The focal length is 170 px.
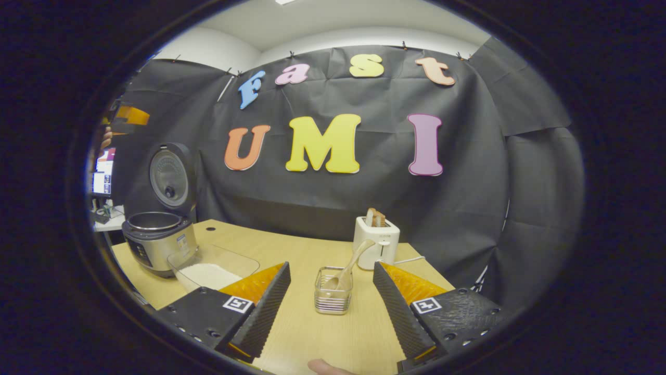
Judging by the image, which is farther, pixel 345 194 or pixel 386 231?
pixel 345 194

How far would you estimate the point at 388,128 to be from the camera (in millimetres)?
654

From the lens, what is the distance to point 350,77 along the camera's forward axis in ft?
2.264

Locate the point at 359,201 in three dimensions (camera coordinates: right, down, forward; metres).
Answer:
(0.127, -0.011, 0.730)

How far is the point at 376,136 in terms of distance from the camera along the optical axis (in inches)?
26.53

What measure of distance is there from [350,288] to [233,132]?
113.0 cm

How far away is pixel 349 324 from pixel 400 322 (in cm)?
29.1

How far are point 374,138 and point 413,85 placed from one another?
1.392 ft

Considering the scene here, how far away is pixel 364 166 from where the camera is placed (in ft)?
2.308

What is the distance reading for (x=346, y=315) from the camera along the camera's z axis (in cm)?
29.9

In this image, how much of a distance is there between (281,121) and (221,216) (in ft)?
2.496

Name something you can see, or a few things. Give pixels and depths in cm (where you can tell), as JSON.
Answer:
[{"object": "desk", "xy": [292, 250], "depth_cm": 66.0}, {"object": "toaster", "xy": [379, 246], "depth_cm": 49.2}, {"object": "wooden spoon", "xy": [346, 268]}, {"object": "chopstick holder", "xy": [333, 297], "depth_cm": 29.8}, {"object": "open rice cooker", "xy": [156, 237]}]

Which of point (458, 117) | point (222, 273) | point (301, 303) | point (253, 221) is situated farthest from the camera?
point (253, 221)

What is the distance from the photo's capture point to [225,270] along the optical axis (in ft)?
1.373

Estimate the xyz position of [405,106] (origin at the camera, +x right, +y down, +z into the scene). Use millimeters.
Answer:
(343, -505, 617)

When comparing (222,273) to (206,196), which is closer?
(222,273)

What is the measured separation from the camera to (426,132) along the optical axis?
1.923 ft

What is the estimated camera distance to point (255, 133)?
85.3cm
